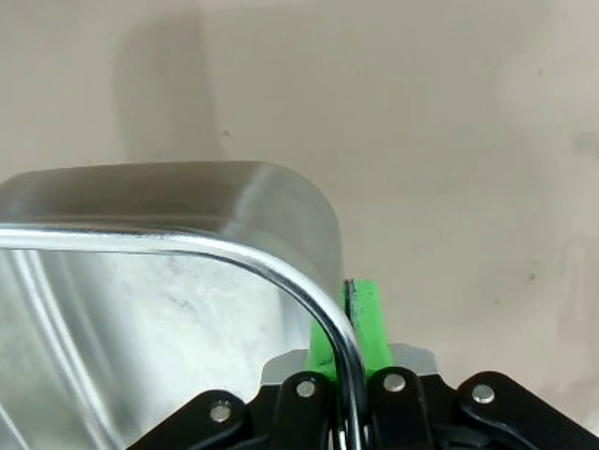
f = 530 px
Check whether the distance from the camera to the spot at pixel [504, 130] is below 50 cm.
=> Yes.
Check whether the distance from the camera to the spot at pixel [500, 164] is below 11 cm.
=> No.
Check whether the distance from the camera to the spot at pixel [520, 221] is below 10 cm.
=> No.
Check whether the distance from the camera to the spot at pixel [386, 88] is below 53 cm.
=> Yes.
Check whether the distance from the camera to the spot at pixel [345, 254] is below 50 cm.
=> Yes.
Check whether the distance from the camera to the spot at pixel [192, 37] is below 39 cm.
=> Yes.
